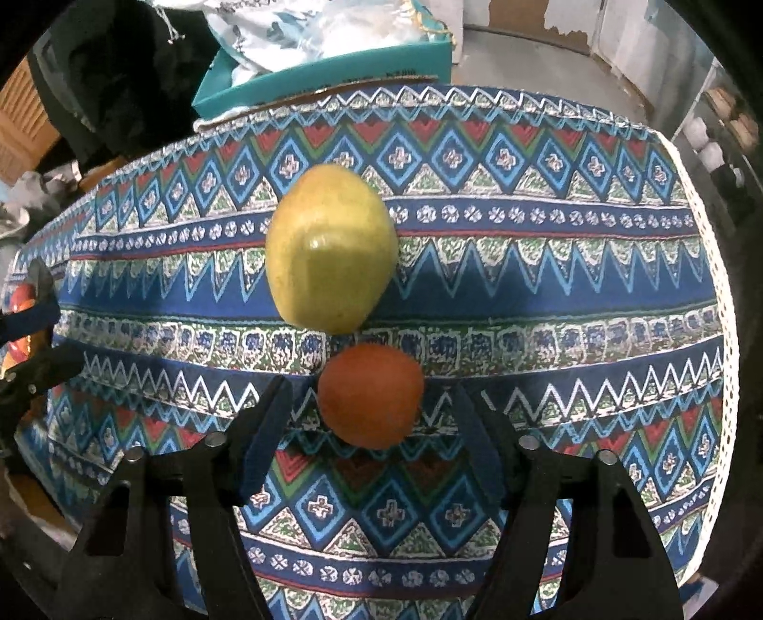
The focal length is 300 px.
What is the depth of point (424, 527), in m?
0.117
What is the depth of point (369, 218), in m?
0.114
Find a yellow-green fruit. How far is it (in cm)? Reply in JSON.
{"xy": [332, 240], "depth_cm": 11.1}
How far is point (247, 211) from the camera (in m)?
0.181
